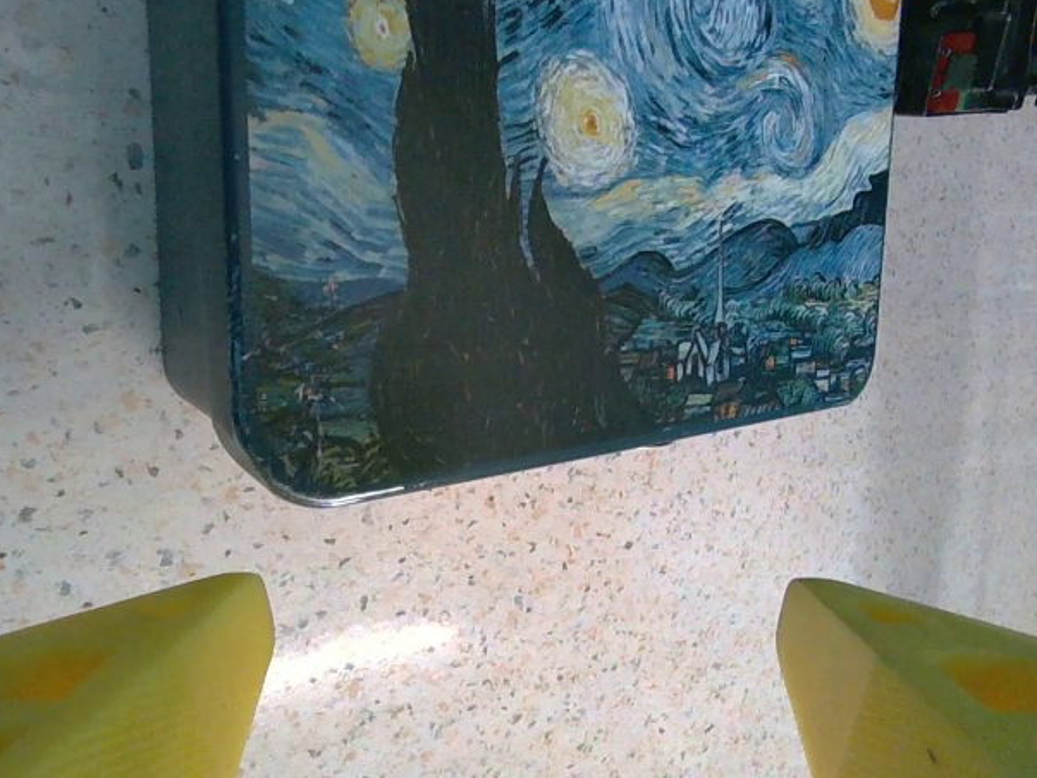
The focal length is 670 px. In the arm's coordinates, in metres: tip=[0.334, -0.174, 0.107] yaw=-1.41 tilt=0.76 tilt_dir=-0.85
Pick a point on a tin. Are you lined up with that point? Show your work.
Tin: at (551, 193)
Where the gripper would land if lowered straight down: (288, 470)
Gap right in the picture ≈ 0.021 m
Gap up in the picture ≈ 0.061 m
Picture right, in the arm's axes = (cos(yaw), sin(yaw)) = (cos(-1.41), sin(-1.41)) = (0.160, -0.987)
Picture up, in the arm's axes = (-sin(yaw), cos(yaw)) = (0.987, 0.160)
Move = gap right * picture right + gap up * picture up = 0.021 * (0.160, -0.987) + 0.061 * (0.987, 0.160) = (0.064, -0.011) m
Target = tip + move = (0.334, -0.174) + (0.064, -0.011) = (0.398, -0.185) m
Distance to move = sqrt(0.064^2 + (-0.011)^2) = 0.065 m
Lined up (within 0.02 m)? 0.065 >= 0.02, so no
